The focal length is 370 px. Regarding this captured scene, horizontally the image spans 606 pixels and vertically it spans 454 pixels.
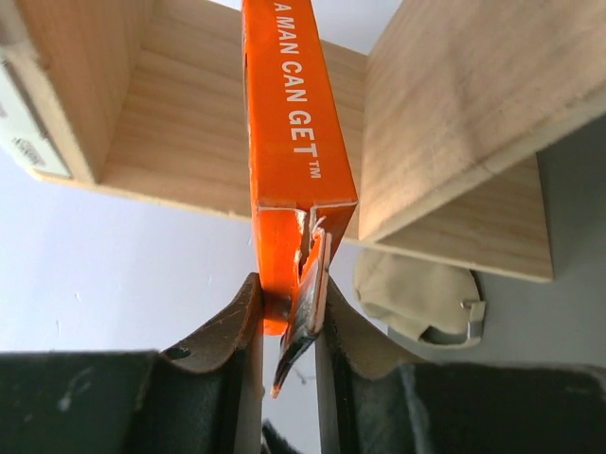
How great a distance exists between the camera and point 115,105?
0.256 m

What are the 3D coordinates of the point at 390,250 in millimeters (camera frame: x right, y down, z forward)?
(76, 17, 321)

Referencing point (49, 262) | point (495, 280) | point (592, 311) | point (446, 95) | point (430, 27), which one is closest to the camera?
point (446, 95)

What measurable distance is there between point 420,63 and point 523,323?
290mm

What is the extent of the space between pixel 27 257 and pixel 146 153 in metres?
0.448

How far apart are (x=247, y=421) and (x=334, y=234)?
0.053 meters

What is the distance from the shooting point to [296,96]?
4.20 inches

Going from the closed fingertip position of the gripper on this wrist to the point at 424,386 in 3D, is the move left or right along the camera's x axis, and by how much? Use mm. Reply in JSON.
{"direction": "right", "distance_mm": 16}

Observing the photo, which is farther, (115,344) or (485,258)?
(115,344)

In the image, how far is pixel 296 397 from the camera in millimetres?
658

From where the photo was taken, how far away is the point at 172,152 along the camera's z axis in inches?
10.96

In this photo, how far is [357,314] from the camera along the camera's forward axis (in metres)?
0.100

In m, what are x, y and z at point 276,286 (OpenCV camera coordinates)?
(-0.008, 0.018, 0.116)

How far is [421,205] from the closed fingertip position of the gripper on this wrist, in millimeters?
121

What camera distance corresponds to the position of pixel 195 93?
0.300 metres

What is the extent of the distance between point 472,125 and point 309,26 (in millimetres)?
111

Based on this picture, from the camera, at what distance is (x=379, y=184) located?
28.8 centimetres

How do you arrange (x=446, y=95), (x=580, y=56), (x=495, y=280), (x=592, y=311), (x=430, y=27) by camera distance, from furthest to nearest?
(x=495, y=280) > (x=592, y=311) > (x=430, y=27) > (x=446, y=95) > (x=580, y=56)

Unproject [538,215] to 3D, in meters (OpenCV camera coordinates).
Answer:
(0.244, -0.016, 0.381)

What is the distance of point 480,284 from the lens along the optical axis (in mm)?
451

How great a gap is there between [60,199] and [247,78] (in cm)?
62.3

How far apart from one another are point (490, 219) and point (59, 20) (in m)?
0.359

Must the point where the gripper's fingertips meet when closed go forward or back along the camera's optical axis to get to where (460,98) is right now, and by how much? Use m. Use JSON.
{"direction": "forward", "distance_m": 0.058}

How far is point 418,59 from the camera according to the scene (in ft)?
0.868

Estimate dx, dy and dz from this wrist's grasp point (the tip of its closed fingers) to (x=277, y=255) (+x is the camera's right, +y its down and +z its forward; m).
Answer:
(-0.003, -0.013, -0.047)

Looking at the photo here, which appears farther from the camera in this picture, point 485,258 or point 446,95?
point 485,258

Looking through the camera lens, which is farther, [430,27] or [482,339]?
[482,339]
